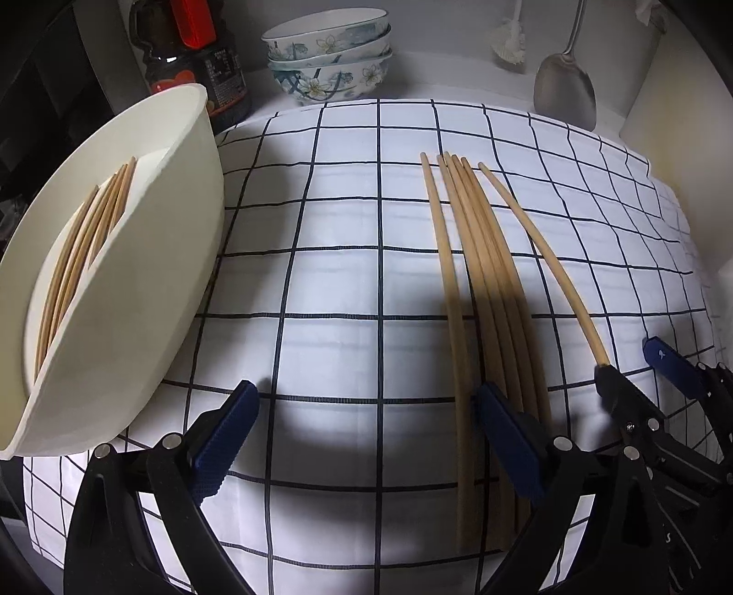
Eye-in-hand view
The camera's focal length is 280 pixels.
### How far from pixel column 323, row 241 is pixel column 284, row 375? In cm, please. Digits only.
7.4

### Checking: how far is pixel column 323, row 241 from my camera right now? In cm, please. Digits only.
15.0

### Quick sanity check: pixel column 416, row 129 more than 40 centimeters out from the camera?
nope

